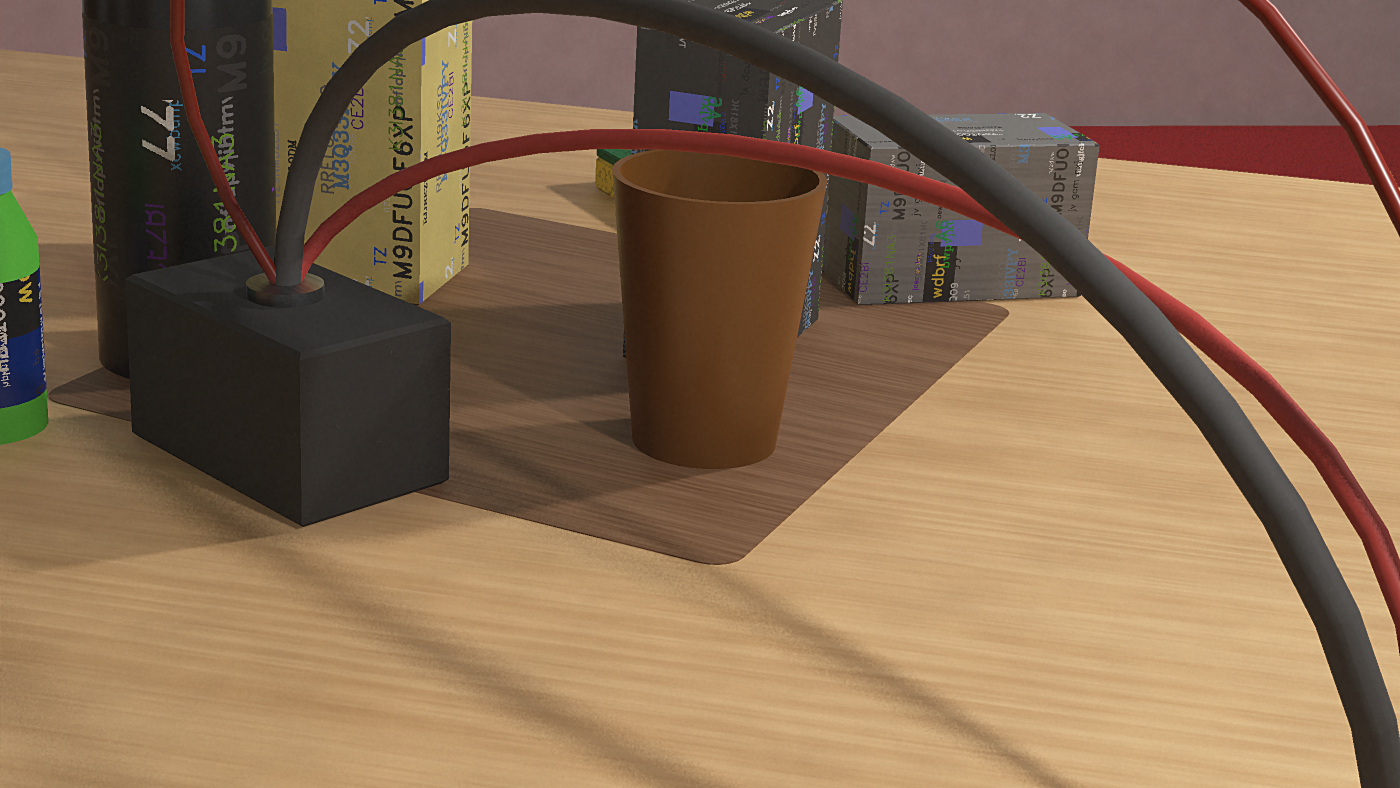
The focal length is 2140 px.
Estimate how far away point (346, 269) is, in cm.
101.3
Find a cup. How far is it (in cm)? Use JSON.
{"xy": [711, 299], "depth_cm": 81.1}
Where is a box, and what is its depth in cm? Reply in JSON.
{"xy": [943, 243], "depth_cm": 104.7}
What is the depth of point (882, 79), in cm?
429.3
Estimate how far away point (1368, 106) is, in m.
4.561
